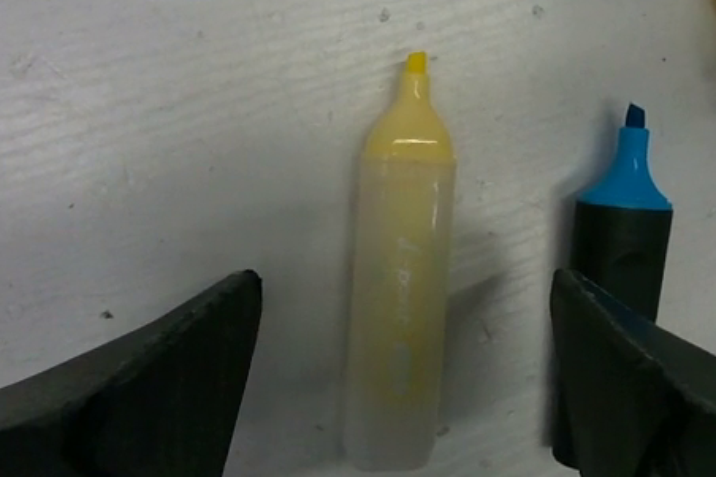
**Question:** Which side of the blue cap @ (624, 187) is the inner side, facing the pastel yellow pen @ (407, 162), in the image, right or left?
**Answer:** Left.

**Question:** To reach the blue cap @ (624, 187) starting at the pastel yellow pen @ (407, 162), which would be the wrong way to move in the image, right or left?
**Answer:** Left.

